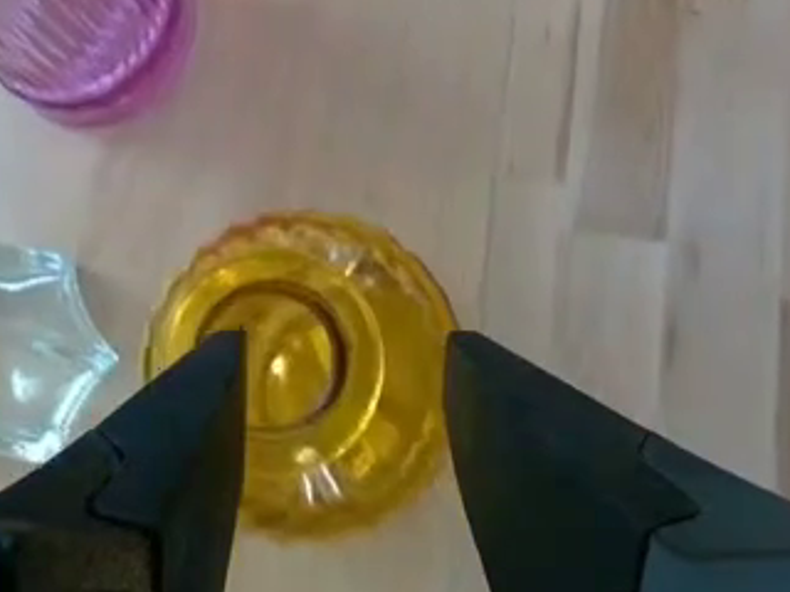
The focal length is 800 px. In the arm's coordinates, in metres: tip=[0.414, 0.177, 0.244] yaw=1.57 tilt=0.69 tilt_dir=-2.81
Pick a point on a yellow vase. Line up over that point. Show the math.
Yellow vase: at (309, 282)
Where the gripper would land: (377, 380)
Error right in the picture ≈ -0.009 m
Error up in the picture ≈ 0.015 m
Picture right, in the arm's axes = (cos(yaw), sin(yaw)) = (cos(1.57), sin(1.57)) = (0.001, 1.000)
Picture up, in the arm's axes = (-sin(yaw), cos(yaw)) = (-1.000, 0.001)
Move = error right × picture right + error up × picture up = -0.009 × (0.001, 1.000) + 0.015 × (-1.000, 0.001) = (-0.015, -0.009) m
Target = tip + move = (0.414, 0.177) + (-0.015, -0.009) = (0.399, 0.168) m
Distance to move = √((-0.015)² + (-0.009)²) = 0.017 m
Lined up before moving (within 0.02 m)? 0.017 < 0.02, so yes
